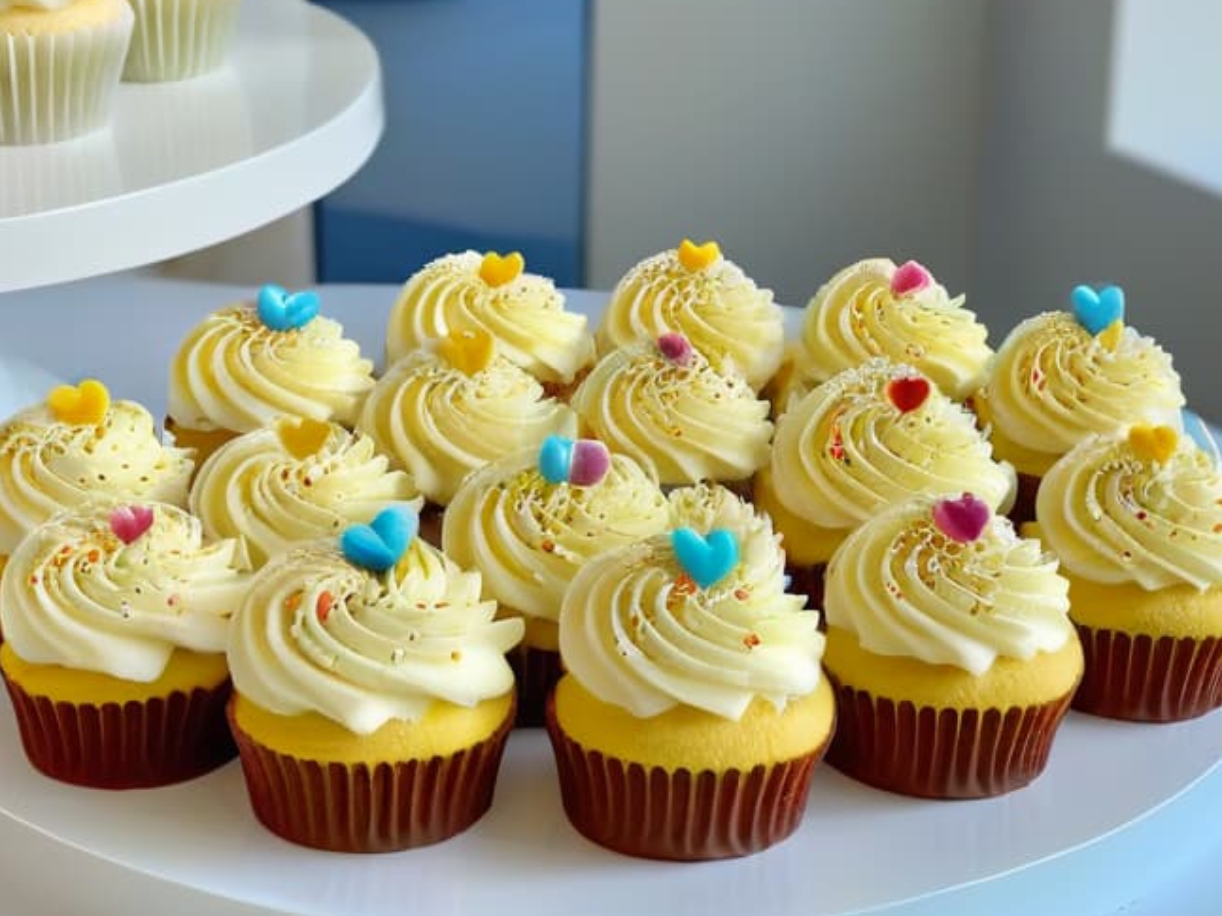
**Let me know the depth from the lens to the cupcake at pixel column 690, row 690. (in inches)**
33.2

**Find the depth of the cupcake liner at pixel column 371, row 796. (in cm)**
84.1

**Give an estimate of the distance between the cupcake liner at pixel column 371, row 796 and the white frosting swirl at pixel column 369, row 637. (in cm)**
3.7

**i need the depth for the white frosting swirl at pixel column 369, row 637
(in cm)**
84.9

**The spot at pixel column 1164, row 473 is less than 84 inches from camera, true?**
Yes.

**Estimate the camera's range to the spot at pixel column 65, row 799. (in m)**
0.860

